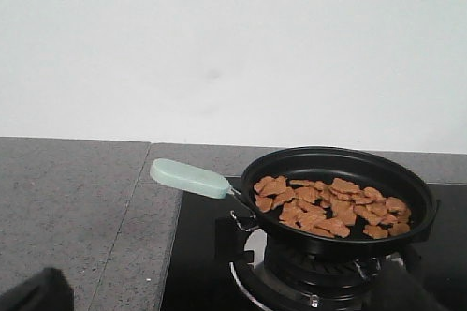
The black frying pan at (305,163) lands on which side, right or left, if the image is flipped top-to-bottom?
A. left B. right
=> B. right
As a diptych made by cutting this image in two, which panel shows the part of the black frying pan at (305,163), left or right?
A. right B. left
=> A. right
